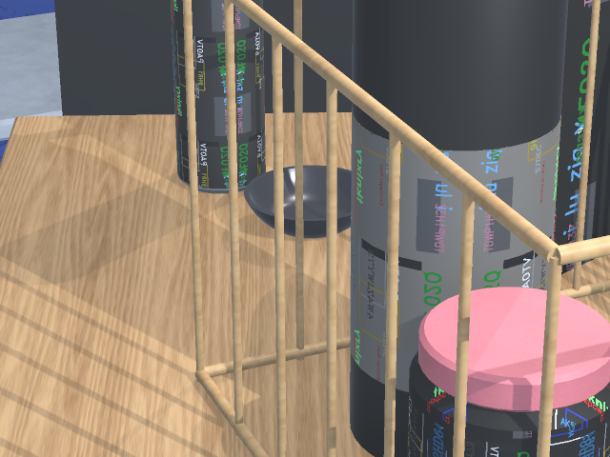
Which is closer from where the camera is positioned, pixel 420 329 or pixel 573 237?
pixel 420 329

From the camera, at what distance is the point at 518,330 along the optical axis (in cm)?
67.9

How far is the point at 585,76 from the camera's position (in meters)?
0.892

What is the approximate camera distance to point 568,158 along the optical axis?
35.62 inches

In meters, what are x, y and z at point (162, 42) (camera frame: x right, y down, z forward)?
(-0.119, -0.156, 1.460)

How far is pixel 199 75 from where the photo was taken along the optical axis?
99.7 centimetres

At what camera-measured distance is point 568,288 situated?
2.978ft

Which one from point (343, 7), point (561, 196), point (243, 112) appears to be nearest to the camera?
point (561, 196)

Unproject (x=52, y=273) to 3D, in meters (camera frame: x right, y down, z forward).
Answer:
(-0.136, 0.024, 0.940)

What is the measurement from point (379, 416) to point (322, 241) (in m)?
0.222

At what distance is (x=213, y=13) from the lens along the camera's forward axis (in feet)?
3.211

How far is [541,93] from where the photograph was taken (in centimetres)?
70.0

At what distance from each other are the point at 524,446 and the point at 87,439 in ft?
0.749

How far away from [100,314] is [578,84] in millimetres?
272

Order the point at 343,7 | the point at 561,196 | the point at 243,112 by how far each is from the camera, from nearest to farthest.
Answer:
the point at 561,196
the point at 243,112
the point at 343,7

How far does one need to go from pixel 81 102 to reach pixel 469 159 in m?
0.828

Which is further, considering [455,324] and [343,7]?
[343,7]

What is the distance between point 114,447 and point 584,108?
11.93 inches

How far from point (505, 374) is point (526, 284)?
0.306ft

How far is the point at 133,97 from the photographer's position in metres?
1.481

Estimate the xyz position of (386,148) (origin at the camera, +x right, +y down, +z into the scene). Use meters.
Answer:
(0.033, -0.033, 0.709)

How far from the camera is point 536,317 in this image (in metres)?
0.689
